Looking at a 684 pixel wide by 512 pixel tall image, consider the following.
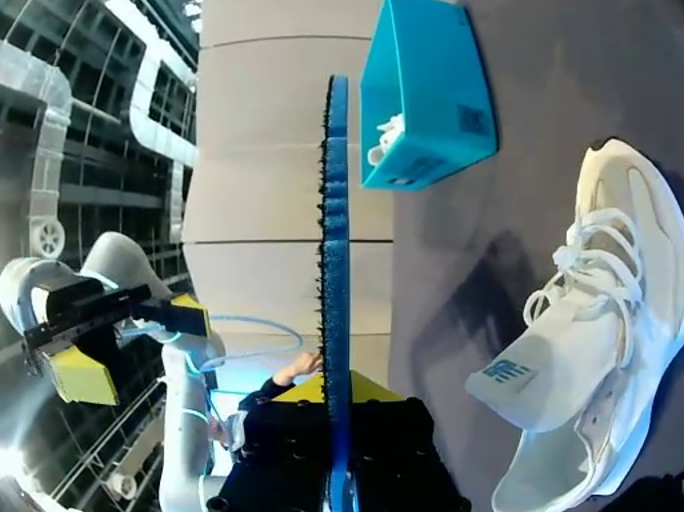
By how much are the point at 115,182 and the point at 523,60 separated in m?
6.783

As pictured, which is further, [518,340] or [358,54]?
[358,54]

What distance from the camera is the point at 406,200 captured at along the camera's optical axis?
0.775 m

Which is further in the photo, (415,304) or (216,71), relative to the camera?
(216,71)

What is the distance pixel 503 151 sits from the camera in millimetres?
318

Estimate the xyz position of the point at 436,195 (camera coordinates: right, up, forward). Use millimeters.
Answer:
(199, 129, 560)

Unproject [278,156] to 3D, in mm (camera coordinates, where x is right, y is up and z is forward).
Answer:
(-419, 658, 1738)

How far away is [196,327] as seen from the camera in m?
0.177

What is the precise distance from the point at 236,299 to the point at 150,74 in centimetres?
591.8

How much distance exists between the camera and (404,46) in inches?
12.18

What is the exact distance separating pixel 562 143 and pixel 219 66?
2.057 metres

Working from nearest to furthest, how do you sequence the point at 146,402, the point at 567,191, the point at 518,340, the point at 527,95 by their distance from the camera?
1. the point at 518,340
2. the point at 567,191
3. the point at 527,95
4. the point at 146,402

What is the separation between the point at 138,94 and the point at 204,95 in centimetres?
465.2

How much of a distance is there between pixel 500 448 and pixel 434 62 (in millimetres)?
550

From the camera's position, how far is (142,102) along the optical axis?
4.140 m

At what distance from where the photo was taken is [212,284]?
5.705ft

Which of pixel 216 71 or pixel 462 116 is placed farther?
pixel 216 71

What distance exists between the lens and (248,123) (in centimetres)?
167.3

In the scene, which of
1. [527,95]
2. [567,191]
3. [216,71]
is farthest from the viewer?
[216,71]

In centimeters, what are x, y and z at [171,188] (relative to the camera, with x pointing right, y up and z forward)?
(-443.7, 180.9, 621.2)

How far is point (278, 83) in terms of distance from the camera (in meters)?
1.589

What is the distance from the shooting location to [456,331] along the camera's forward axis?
1.524 feet

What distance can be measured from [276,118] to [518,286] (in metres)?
1.803
